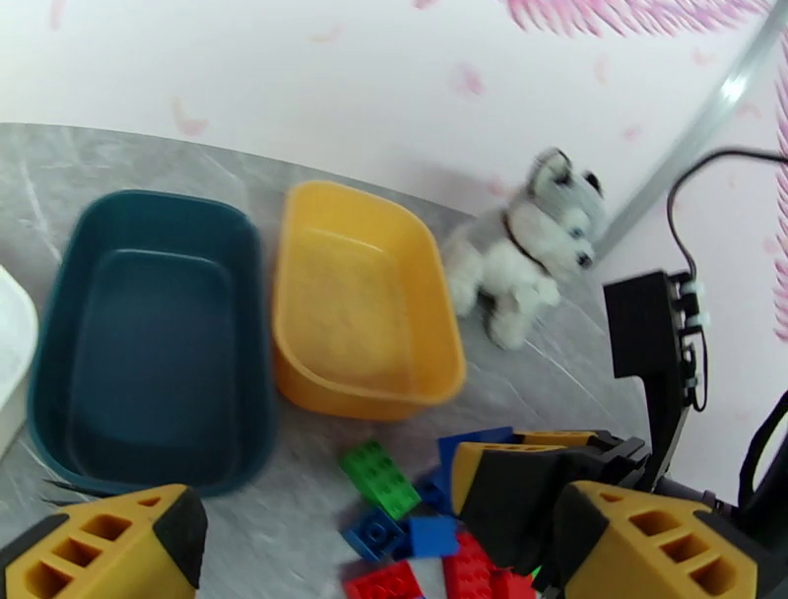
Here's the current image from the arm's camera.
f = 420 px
Suppose scene points in front of the lens get negative z values. Which object's z is the minimum of the two, the plush husky or the red lego seen at (392, 583)?
Answer: The plush husky.
If the blue lego seen at (373, 535) were moved halfway toward the plush husky, would it then be right of the plush husky in the camera's view?
Answer: No.
Treating the picture as a map oriented with south at the top, which is further south: the plush husky or the red lego seen at (392, 583)?
Answer: The plush husky.
If I slice the image with a vertical cut through the gripper, which piece, right or left, would contain the plush husky?
Answer: Right.
Hit the dark teal tray seen at (152, 381) sideways toward the nearest side edge of the frame. Which way is that, right or left?
Answer: Left.
